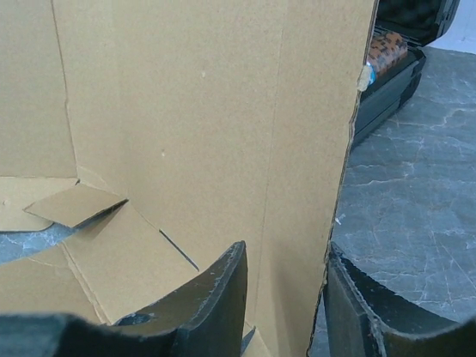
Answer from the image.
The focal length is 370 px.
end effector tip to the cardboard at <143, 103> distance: 16 cm
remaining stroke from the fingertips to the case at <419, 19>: 32 cm
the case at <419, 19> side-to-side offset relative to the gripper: 14 cm right
